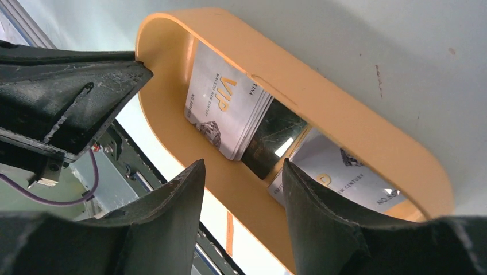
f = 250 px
Query: State the distance between the gripper fingertips and the orange tray at pixel <356, 132>. Use mm.
Result: 71
Query: What is the projected distance from the fingertips to the credit cards at pixel <230, 114> along the approach direction (mm)?
Result: 33
Query: How far across, left or right, is the credit cards at pixel <230, 114> from the jaws (mm)?
Result: left: 9
